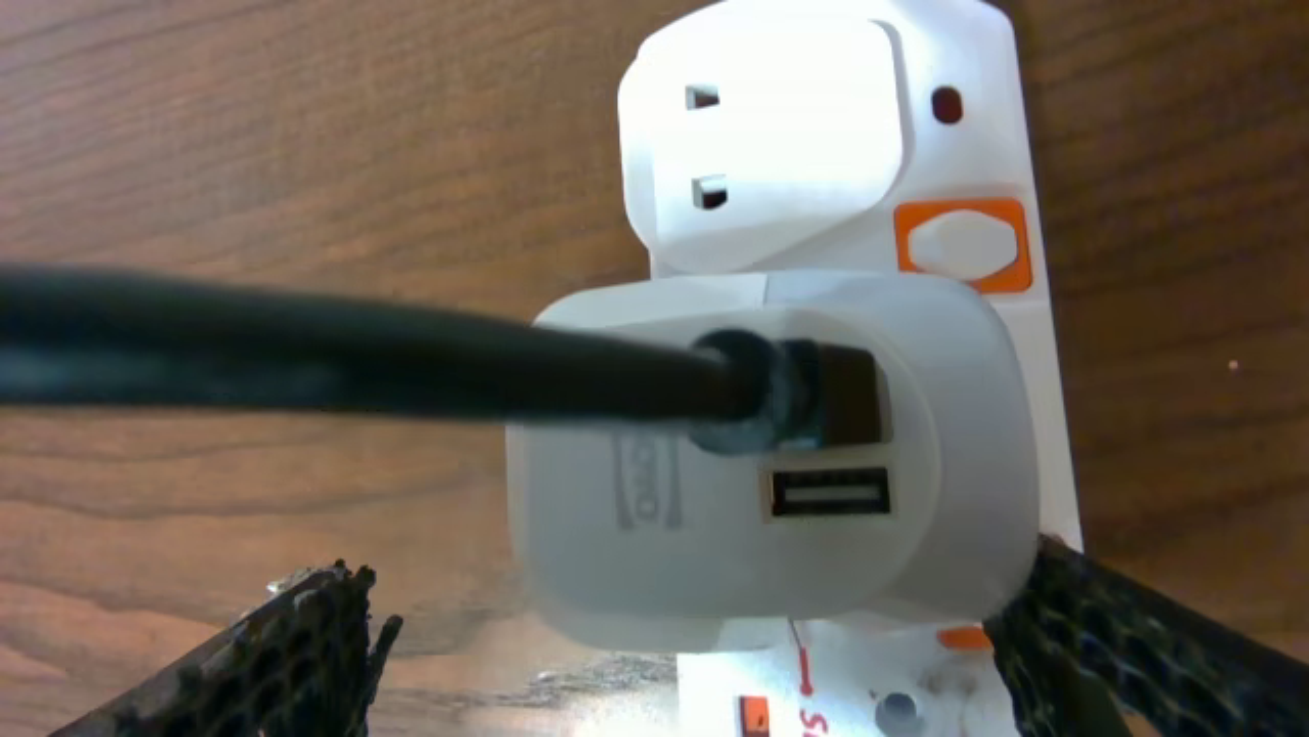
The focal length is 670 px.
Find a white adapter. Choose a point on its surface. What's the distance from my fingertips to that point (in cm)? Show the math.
Where the fingertips would meet: pixel (646, 609), depth ≈ 9.5 cm
White adapter: pixel (688, 545), depth ≈ 8.1 cm
Forward = object depth - fingertip depth = 8.1 - 9.5 = -1.4 cm
Right of the fingertips ≈ 0.5 cm
Down from the fingertips ≈ -1.3 cm
Total distance = √(forward² + right² + down²) = √((-1.4)² + 0.5² + (-1.3)²) = 2.0 cm
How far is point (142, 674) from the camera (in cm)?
18.6
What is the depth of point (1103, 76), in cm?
12.5
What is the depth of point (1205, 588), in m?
0.112
